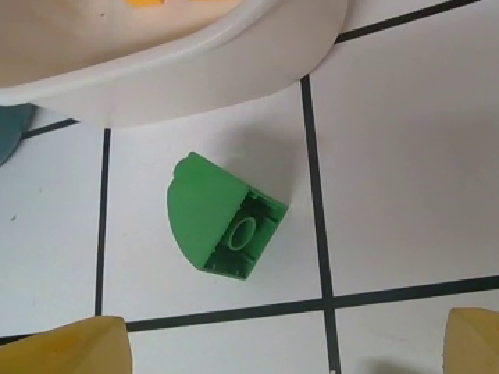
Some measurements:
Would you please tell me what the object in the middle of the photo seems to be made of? Plastic
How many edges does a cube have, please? 12 edges
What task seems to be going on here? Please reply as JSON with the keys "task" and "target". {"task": "picking up a toy block, perhaps to put it in the tub", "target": "green block"}
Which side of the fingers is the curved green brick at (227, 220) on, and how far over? 17 millimeters left, more or less.
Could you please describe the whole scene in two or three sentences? A green toy block with a curved side and a hollow underside lies on a white surface divided by dark lines, like tiles. Above it is part of a pale, rounded tub with some orange pieces inside. Yellow gripper fingertips show at the lower corners, and a bit of something teal is at the left edge.
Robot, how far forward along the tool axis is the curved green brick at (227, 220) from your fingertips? Roughly 79 millimeters.
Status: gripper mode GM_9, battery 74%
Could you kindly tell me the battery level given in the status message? 74%
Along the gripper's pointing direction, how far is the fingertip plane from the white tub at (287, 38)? Still 113 millimeters.
